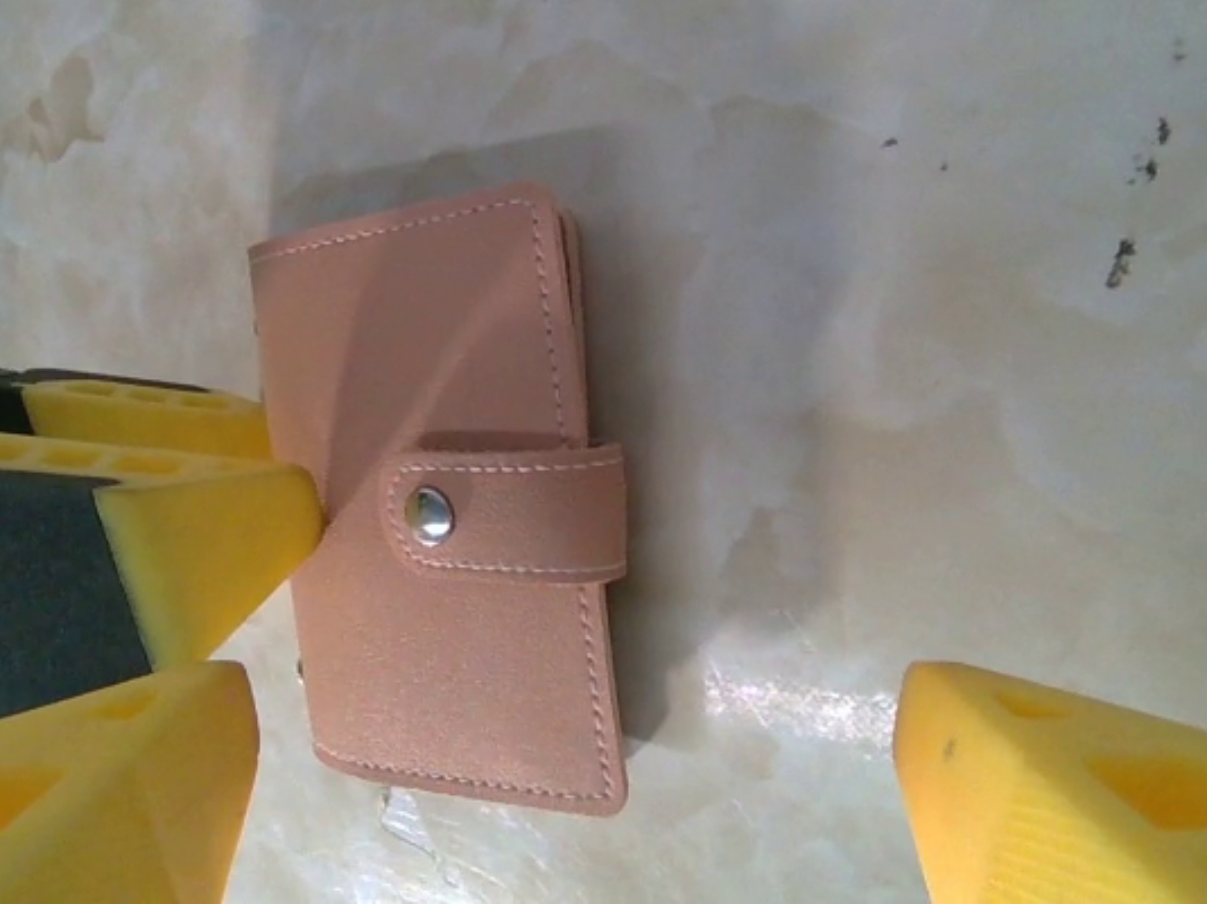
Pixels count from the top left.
Guess the length of the card holder. Measure in inches.
I'd say 4.1 inches.
